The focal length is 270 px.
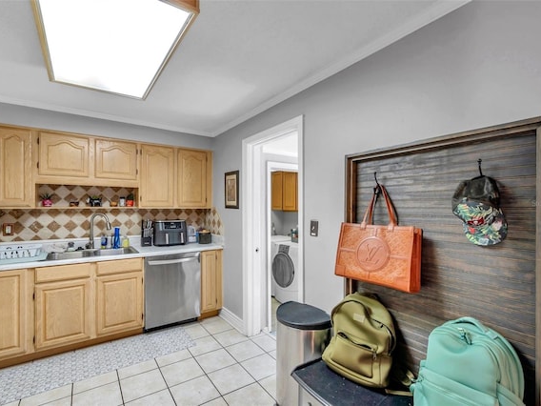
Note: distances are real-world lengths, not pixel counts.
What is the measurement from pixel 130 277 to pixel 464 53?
325 cm

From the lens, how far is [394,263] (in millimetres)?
1470

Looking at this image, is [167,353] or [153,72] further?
[167,353]

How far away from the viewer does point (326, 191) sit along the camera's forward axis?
2.03 metres

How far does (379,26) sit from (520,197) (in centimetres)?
112

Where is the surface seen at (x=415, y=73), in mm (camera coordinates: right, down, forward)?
(784, -700, 1513)

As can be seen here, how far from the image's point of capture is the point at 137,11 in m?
1.29

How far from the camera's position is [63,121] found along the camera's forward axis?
2.78 m

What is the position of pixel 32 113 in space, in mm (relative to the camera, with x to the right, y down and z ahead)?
(-2354, -882, 2625)

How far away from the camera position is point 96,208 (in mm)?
3192

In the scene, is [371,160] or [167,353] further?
[167,353]

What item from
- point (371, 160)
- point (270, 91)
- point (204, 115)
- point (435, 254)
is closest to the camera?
point (435, 254)

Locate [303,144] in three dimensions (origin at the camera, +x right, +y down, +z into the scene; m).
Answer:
(0.26, -0.47, 2.22)

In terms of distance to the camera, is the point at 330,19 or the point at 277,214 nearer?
the point at 330,19

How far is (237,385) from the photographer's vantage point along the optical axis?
2.20m

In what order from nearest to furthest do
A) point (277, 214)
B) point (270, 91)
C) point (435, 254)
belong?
point (435, 254) → point (270, 91) → point (277, 214)

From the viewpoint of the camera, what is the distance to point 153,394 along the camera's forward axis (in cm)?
206

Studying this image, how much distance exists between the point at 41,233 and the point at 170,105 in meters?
2.03

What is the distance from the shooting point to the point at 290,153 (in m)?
3.49

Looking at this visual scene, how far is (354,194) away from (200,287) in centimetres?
236

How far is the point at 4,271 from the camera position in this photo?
2297mm

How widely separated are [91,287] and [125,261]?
1.23ft

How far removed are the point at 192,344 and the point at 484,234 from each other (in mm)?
2688
